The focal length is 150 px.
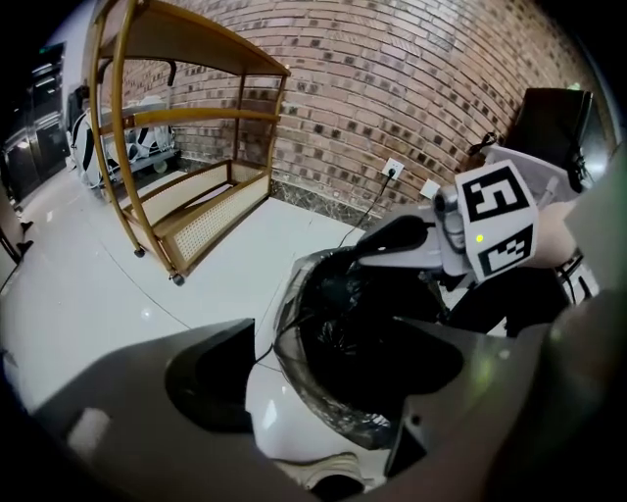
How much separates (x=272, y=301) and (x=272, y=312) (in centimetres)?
3.6

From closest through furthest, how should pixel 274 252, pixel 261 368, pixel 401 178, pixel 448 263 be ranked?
pixel 448 263
pixel 261 368
pixel 274 252
pixel 401 178

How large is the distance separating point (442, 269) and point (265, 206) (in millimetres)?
829

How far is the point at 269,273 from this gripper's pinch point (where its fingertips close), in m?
0.44

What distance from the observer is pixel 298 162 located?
0.73 metres

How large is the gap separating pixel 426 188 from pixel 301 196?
27.83 inches

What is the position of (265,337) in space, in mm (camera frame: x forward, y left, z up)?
(357, 144, -244)

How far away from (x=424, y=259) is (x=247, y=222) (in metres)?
0.70

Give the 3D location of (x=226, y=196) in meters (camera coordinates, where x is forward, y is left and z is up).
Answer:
(0.468, 0.327, 0.188)

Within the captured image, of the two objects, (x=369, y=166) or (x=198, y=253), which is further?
(x=369, y=166)

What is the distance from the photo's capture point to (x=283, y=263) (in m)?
0.56

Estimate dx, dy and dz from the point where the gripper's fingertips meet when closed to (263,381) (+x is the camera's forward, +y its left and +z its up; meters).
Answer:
(0.167, 0.141, -0.272)

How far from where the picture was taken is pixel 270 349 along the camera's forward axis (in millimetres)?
339

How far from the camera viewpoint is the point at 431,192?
0.66 meters

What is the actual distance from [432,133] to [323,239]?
2.481 ft

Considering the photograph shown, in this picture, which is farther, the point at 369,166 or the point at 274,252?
the point at 369,166

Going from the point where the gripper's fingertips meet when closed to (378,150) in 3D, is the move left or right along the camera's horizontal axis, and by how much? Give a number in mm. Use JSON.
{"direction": "right", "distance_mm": 288}

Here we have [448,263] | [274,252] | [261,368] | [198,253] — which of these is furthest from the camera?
[274,252]

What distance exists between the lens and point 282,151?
706 mm

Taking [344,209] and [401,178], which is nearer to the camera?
[401,178]

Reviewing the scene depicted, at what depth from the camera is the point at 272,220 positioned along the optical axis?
0.72 m

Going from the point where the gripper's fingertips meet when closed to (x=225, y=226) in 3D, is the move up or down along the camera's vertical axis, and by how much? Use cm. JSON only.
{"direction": "up", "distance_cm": 13.9}

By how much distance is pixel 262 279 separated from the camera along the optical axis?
18.87 inches

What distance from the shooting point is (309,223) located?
0.79m

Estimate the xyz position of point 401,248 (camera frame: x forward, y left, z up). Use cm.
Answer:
(15.8, -9.7, 0.0)

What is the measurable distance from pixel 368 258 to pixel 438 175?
810mm

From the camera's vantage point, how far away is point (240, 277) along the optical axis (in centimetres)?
46.0
